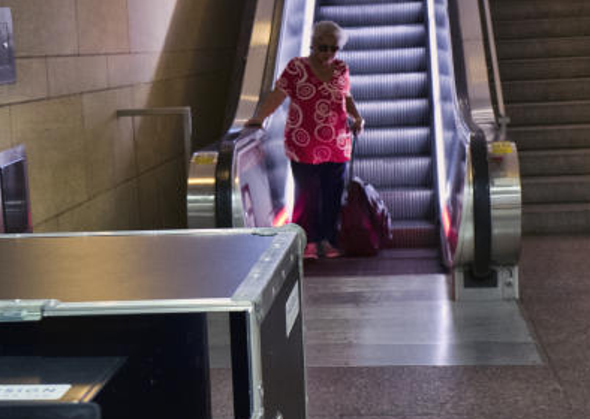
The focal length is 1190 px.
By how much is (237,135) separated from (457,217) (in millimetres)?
1292

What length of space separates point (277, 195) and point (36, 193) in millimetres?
2690

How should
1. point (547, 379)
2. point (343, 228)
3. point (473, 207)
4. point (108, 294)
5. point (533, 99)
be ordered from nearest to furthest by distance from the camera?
point (108, 294), point (547, 379), point (473, 207), point (343, 228), point (533, 99)

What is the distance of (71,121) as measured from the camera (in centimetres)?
568

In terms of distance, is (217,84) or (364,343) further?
(217,84)

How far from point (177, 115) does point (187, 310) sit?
6.47m

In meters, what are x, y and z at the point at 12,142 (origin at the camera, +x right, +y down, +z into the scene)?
(-1.15, -0.27, 4.86)

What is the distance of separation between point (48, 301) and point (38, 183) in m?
3.75

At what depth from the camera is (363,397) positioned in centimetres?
450

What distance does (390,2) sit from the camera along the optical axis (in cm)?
952

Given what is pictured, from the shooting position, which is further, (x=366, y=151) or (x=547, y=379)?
(x=366, y=151)

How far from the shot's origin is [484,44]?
25.3 feet

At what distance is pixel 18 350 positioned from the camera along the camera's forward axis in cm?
172

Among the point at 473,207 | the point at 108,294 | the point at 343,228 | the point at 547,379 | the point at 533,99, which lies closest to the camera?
the point at 108,294

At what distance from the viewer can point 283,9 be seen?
8.81 meters

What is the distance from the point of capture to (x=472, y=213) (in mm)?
5702

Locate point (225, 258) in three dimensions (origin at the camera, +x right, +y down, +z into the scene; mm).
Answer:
(-111, 78, 1896)

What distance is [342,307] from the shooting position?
5.86m

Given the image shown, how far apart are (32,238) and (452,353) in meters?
3.06

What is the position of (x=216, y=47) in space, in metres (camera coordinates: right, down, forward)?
(-0.62, -1.28, 9.39)

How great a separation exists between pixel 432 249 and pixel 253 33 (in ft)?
6.77

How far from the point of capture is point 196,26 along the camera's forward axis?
8.65 metres

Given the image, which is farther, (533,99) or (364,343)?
(533,99)
